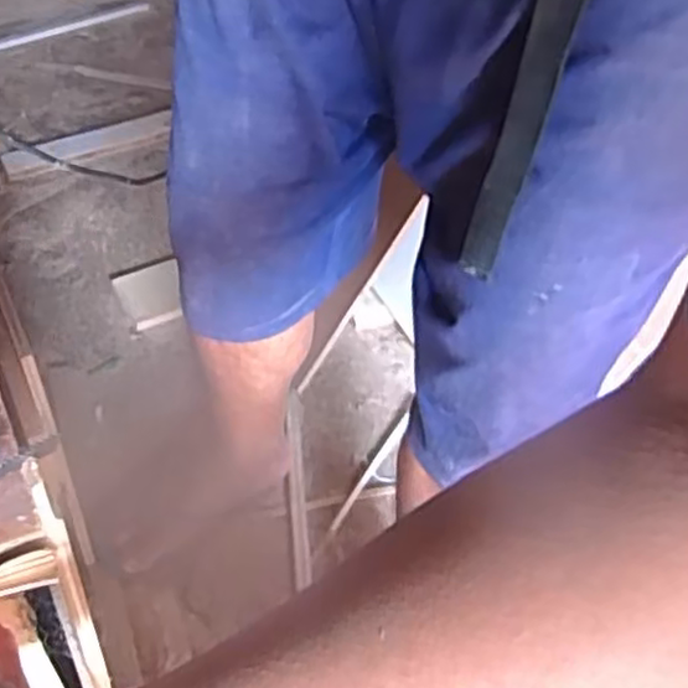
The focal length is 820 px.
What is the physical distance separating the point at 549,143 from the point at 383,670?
1.144ft

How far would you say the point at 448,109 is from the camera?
53.4cm

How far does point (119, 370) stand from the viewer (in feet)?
3.612

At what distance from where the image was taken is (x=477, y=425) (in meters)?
0.595

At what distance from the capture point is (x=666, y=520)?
18.9 cm

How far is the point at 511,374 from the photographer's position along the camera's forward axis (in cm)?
54.9

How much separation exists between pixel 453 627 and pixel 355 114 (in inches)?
17.23

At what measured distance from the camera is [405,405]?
3.698 feet

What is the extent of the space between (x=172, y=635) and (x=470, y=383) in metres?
0.475

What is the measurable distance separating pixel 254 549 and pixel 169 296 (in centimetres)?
42.0

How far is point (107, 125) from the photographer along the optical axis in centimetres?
147.2

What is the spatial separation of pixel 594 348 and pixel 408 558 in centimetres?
36.1

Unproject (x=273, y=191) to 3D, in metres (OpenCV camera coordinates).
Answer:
(-0.055, -0.108, 0.590)

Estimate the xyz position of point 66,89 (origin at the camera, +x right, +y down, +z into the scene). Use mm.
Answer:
(-536, -489, 1507)

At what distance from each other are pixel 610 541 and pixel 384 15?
38.4 centimetres

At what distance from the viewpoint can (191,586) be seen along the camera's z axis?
0.899 m

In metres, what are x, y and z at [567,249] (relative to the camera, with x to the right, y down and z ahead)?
(0.118, -0.052, 0.501)

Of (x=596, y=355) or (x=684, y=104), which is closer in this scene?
(x=684, y=104)

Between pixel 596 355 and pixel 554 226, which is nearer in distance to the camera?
pixel 554 226

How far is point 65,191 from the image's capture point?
51.65 inches
